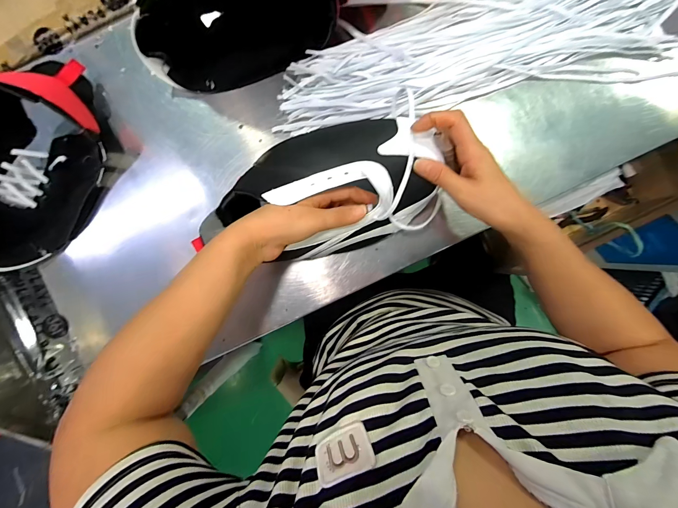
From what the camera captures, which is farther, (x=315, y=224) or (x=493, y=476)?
(x=315, y=224)

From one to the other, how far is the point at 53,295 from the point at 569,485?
0.600 metres

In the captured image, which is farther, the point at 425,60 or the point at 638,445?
the point at 425,60

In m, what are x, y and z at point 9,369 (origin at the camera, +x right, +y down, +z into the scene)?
(-0.435, 0.153, 0.392)

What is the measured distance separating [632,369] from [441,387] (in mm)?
212

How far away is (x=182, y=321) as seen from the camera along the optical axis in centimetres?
26.1

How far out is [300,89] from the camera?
15.82 inches

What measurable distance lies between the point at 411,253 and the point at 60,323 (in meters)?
0.511

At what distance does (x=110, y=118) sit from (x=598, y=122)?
0.689 m

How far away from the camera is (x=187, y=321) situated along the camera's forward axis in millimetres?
262

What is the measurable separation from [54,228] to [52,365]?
0.192 meters

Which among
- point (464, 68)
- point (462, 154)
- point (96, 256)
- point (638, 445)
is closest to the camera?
point (638, 445)

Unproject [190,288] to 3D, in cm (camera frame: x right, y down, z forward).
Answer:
(-13.4, 3.1, 26.7)

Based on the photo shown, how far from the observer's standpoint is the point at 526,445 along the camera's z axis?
0.612 feet

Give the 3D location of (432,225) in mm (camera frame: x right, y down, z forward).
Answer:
(131, -40, 417)

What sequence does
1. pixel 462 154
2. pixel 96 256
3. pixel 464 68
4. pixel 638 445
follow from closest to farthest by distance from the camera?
pixel 638 445
pixel 462 154
pixel 464 68
pixel 96 256

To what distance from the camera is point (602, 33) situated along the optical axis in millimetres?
400

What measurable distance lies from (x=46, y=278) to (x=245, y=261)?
0.355m

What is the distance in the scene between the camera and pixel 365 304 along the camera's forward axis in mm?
504

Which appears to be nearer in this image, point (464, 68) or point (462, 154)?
point (462, 154)

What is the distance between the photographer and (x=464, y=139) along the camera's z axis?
0.280 meters

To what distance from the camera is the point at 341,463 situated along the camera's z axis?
19.9 centimetres

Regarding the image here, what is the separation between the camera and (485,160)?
282mm
